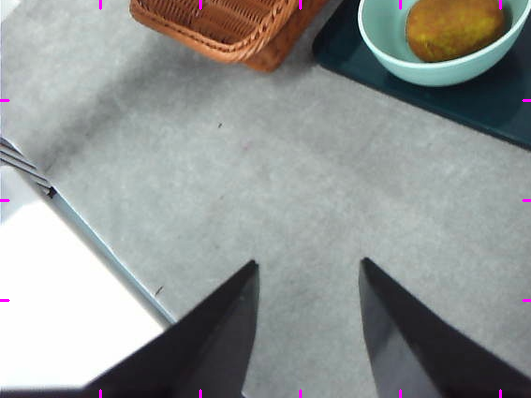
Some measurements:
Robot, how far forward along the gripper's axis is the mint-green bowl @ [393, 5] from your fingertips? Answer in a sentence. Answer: Along the tool axis, the mint-green bowl @ [393, 5] sits beyond the tool tip by 27.3 centimeters.
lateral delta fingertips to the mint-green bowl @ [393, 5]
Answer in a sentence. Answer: The left/right displacement of the mint-green bowl @ [393, 5] relative to the tool tip is 7.1 centimeters to the right.
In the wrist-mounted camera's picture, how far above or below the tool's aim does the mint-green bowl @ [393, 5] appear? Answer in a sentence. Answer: Aligning the fingers with the mint-green bowl @ [393, 5], as seen in the wrist camera, takes a vertical move of 7.4 centimeters up.
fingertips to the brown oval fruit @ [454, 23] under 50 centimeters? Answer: yep
